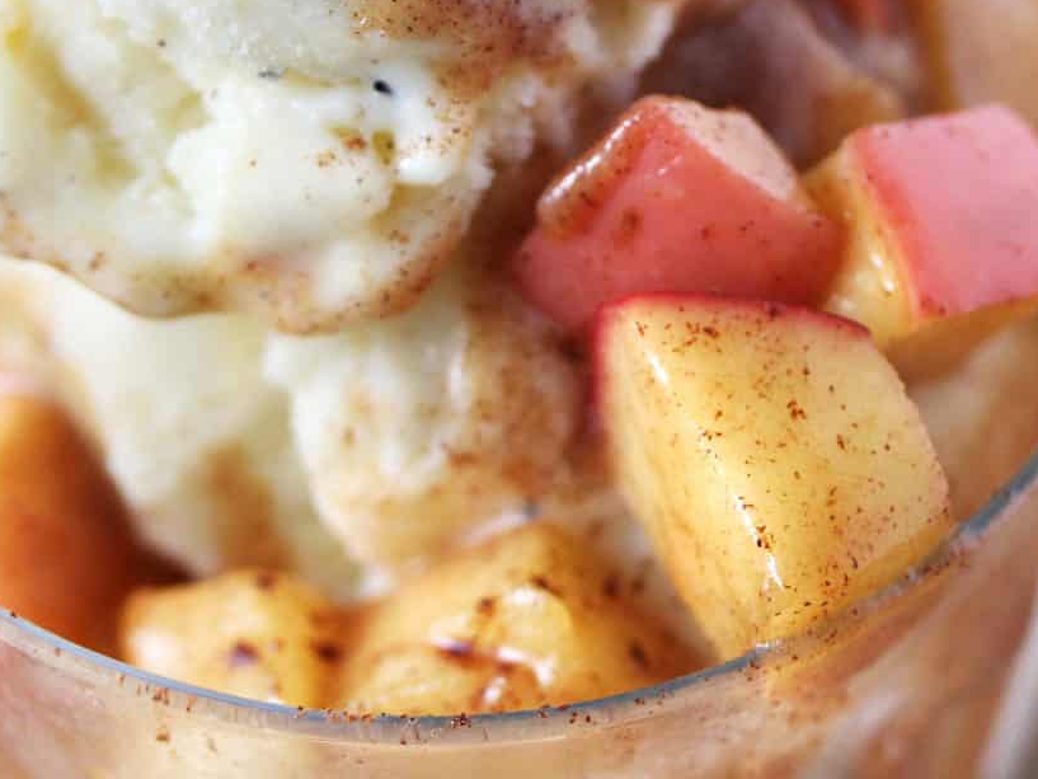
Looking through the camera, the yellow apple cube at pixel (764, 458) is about one hundred eighty-seven millimetres away.
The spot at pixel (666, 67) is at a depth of two hundred eight millimetres.
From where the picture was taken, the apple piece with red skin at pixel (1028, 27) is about two hundred twenty-three millimetres away.
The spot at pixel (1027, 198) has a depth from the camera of two hundred one millimetres.
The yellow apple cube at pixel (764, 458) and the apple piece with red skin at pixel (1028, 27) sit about forty-five millimetres from each other.
